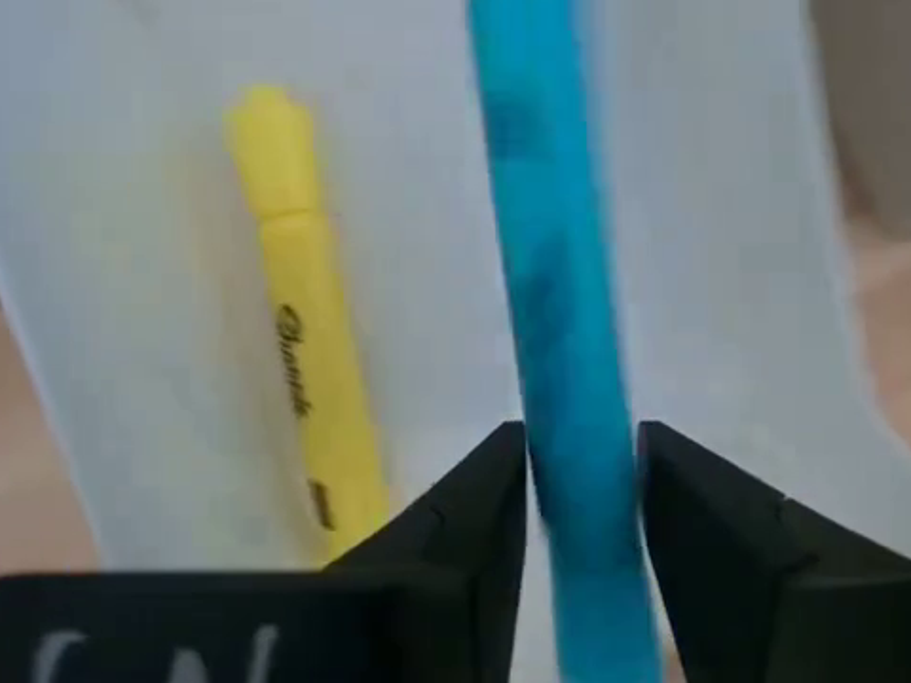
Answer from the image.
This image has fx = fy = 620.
Question: Find how much the marker at x=522, y=29 is above or below the end effector axis, per the wrist camera. No need to be exact.
Answer: The gripper's vertical error to the marker at x=522, y=29, expressed in its own frame, is 67 mm up.

Question: To get the yellow highlighter at x=270, y=122 straight ahead of the gripper, up or down in its camera view?
Answer: To face the yellow highlighter at x=270, y=122 head-on, the arm should shift in its camera frame up.

Question: which way to nudge the arm for the yellow highlighter at x=270, y=122, left or right
Answer: Aligning the TCP with the yellow highlighter at x=270, y=122 requires a shift to the left.

Question: How much approach distance remains between the fingertips and the yellow highlighter at x=270, y=122? No need to be exact.
Answer: Along the gripper's pointing direction, the yellow highlighter at x=270, y=122 lies ahead of the fingertips by 46 mm.

Question: Say whether the marker at x=522, y=29 is left of the gripper. Yes or no?
Answer: yes

